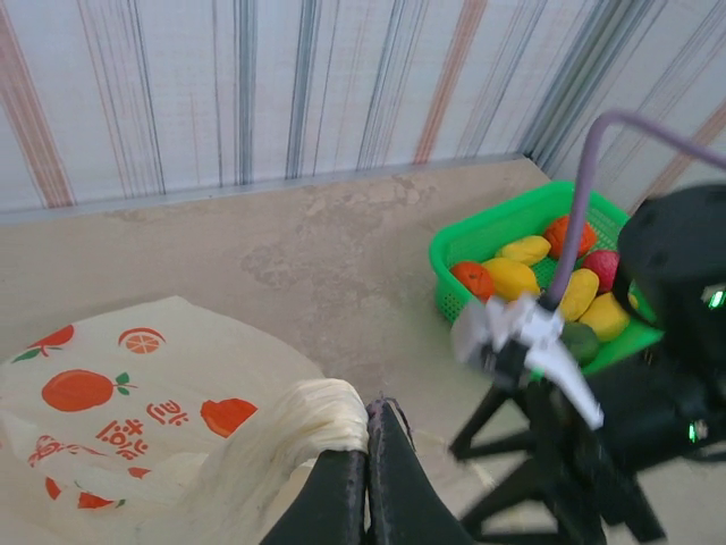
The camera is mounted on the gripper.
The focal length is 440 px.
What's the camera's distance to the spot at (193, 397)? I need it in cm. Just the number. 42.5
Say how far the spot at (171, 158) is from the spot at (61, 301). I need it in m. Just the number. 0.253
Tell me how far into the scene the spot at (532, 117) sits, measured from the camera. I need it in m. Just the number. 0.923
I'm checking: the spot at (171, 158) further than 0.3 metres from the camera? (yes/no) yes
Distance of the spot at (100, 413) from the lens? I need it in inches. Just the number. 15.6
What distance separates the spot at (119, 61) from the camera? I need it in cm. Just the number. 52.6
